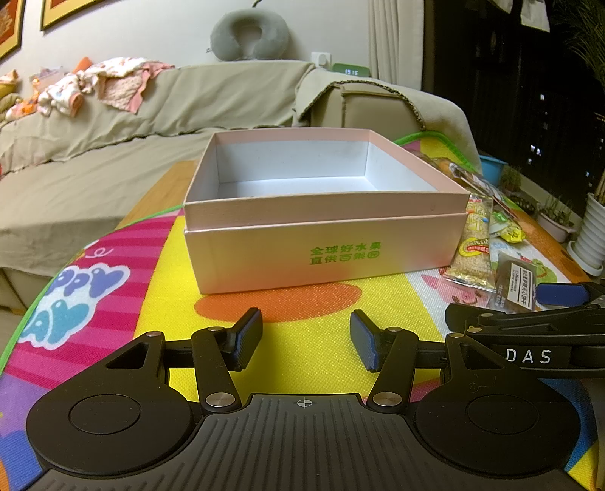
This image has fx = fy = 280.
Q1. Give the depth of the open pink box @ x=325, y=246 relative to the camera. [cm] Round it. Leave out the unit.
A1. 18

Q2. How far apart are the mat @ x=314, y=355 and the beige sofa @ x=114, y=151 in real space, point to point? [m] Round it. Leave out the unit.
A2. 0.98

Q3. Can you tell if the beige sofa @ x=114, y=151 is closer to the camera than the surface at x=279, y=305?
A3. No

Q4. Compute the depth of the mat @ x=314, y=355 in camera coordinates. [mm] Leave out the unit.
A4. 150

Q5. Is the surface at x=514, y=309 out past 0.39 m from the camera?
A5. No

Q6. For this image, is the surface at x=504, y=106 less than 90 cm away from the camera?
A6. No

